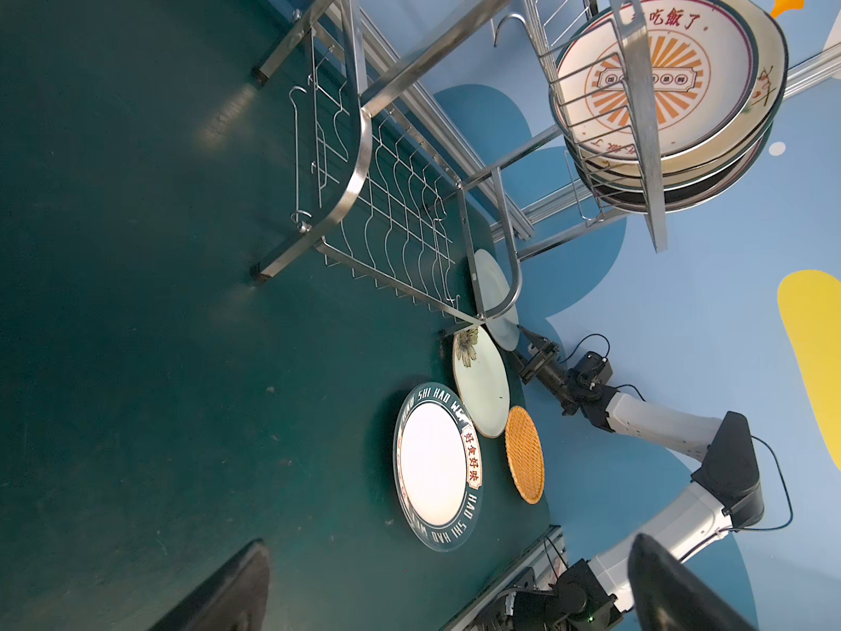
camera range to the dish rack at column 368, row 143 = 10.3 inches
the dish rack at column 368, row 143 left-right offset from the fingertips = left by 2.4 inches
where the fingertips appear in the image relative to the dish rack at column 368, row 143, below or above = below
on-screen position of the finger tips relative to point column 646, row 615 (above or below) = above
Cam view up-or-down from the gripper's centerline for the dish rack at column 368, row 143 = up
